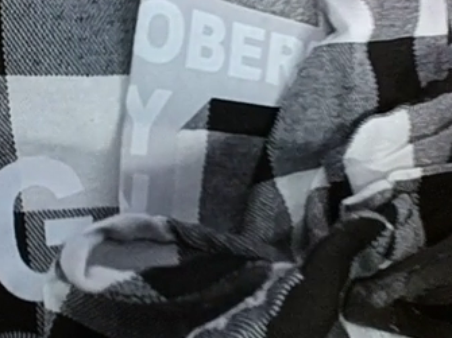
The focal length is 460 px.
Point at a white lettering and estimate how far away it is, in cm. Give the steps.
Position in the image: (207, 54)
Opposite edges: (204, 71), (211, 13)
Apparent size = sqrt((211 - 204)^2 + (71 - 13)^2) = 58 px
Actual size: about 1.6 cm
Distance = focal length * actual size / apparent size = 460 * 1.6 / 58 = 12.7 cm
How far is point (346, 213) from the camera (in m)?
0.127
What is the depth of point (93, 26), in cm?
11.1
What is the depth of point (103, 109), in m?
0.112
